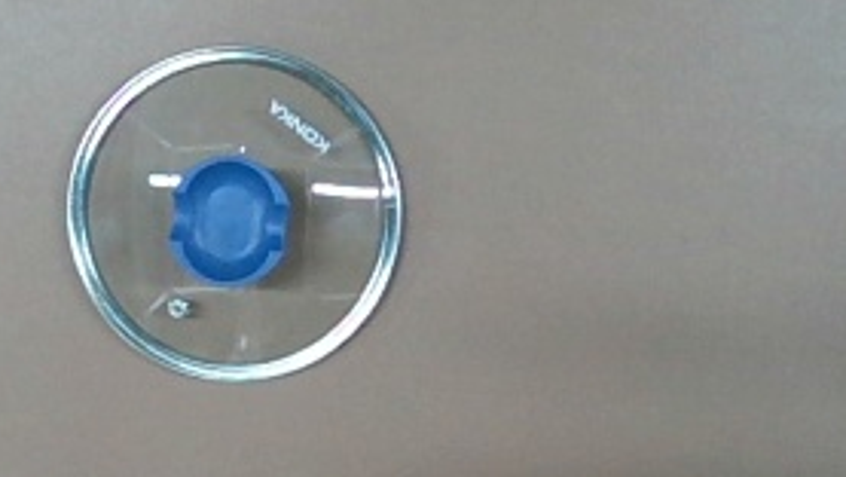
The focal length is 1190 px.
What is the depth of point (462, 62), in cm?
60.3
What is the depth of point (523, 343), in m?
0.630
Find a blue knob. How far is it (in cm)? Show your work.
Location: (227, 203)
Edges: (223, 286), (235, 158)
Apparent span = sqrt((235 - 223)^2 + (286 - 158)^2) = 129 px
Physical span: about 6.1 cm
Depth = focal length * physical span / apparent span = 1190 * 6.1 / 129 = 56.3 cm
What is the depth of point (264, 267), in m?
0.569
